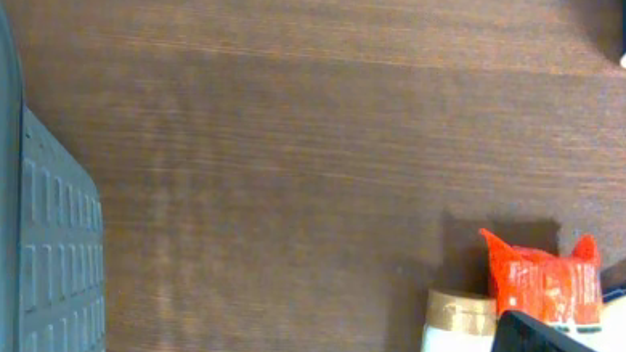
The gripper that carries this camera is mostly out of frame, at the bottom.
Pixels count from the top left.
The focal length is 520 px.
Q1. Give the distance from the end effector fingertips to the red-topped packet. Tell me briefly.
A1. Estimated at 14.2 inches.

